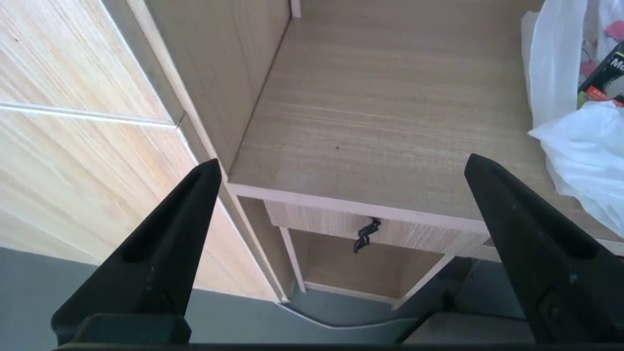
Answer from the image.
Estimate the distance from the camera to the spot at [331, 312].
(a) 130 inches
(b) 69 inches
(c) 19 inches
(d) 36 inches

(d) 36 inches

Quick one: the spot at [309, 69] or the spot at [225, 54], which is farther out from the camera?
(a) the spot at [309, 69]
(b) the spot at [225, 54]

(a) the spot at [309, 69]

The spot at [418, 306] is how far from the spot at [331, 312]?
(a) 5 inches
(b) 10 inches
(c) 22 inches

(b) 10 inches

